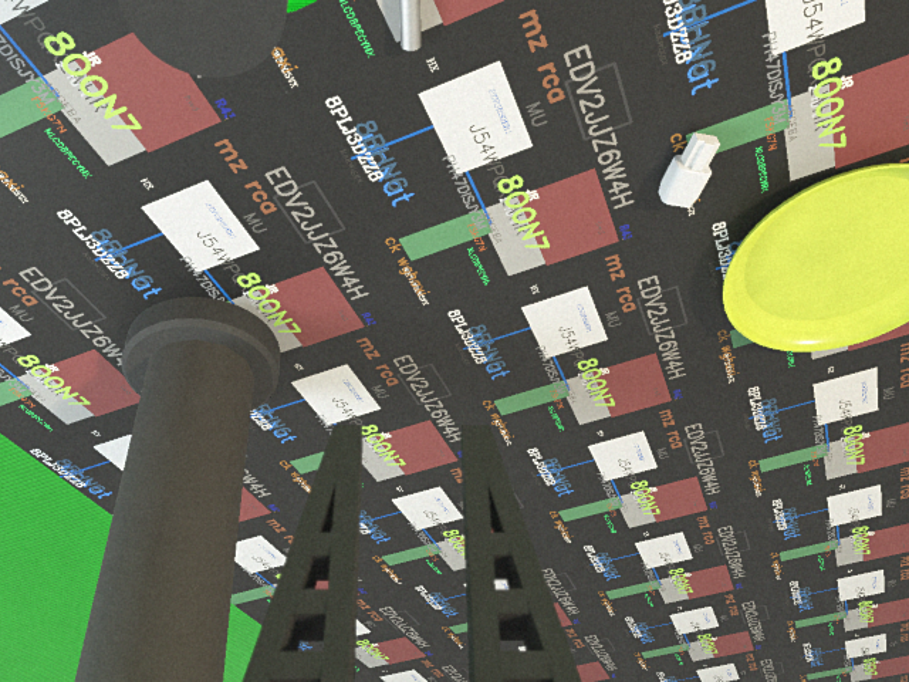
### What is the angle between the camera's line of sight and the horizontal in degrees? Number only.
43

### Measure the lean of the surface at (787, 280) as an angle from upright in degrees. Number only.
90

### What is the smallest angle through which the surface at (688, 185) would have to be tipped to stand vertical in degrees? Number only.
90

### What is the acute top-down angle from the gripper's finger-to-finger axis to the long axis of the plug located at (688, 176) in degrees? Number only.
78

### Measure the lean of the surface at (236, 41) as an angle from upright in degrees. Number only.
90

